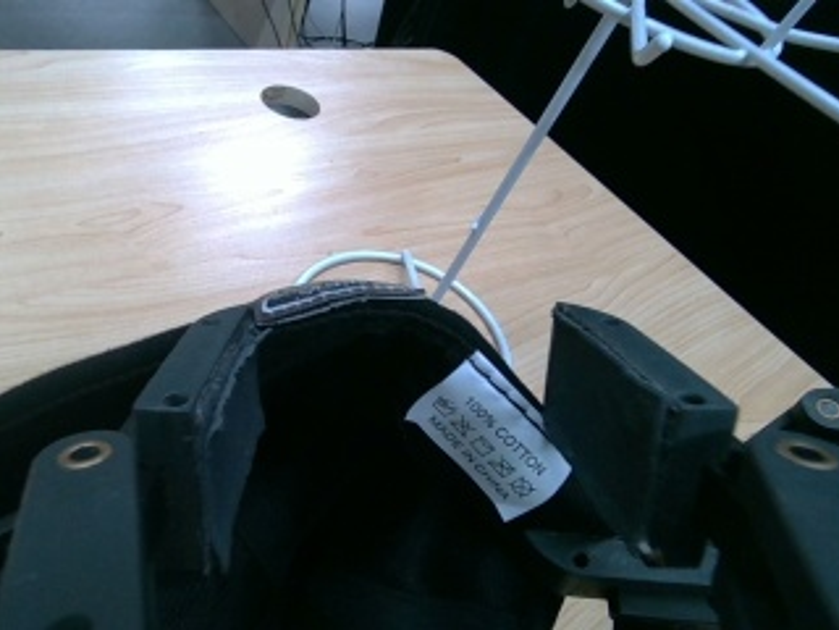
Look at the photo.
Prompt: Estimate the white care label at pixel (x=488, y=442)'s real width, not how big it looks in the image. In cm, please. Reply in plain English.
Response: Width-wise, the white care label at pixel (x=488, y=442) comes in at 2.0 centimeters.

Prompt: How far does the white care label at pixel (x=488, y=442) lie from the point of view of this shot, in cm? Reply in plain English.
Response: In camera coordinates, the white care label at pixel (x=488, y=442) has a depth of 12.3 centimeters.

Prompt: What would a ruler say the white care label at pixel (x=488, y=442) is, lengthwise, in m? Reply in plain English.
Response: The length of the white care label at pixel (x=488, y=442) is about 0.033 meters.

